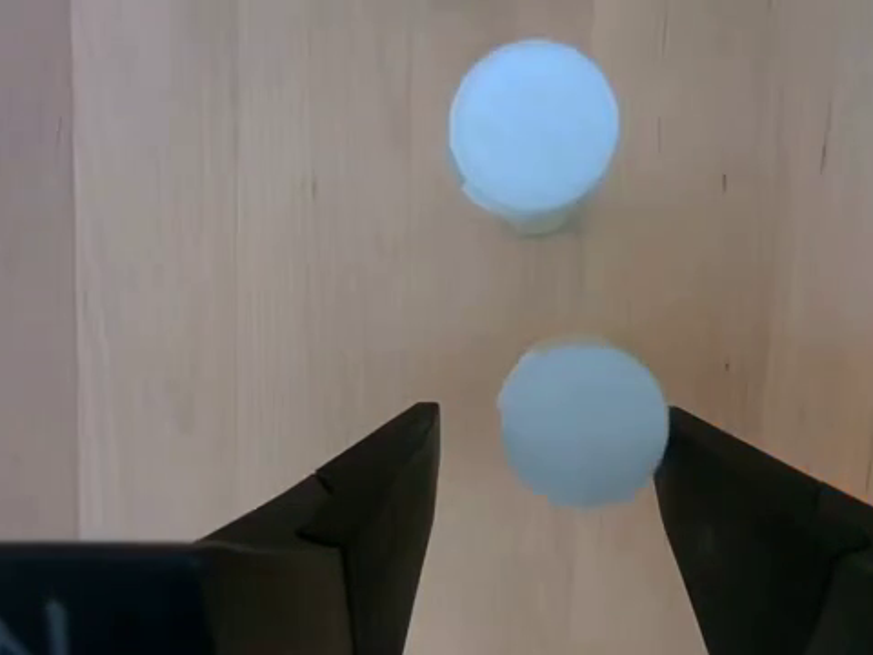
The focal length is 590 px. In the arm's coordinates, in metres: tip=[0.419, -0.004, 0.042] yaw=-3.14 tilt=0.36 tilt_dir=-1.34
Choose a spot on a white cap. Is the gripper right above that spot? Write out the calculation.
White cap: pixel (535, 108)
Spot straight below the gripper: (548, 436)
Offset right in the picture ~ -0.002 m
Offset up in the picture ~ 0.055 m
Picture right, in the arm's axes = (cos(yaw), sin(yaw)) = (cos(-3.14), sin(-3.14)) = (-1.000, -0.002)
Picture up, in the arm's axes = (-sin(yaw), cos(yaw)) = (0.002, -1.000)
Move = offset right * picture right + offset up * picture up = -0.002 * (-1.000, -0.002) + 0.055 * (0.002, -1.000) = (0.002, -0.055) m
Goal = tip + move = (0.419, -0.004) + (0.002, -0.055) = (0.421, -0.059) m
Distance to move = sqrt(0.002**2 + (-0.055)**2) = 0.055 m
Lined up (within 0.02 m)? 0.055 >= 0.02, so no
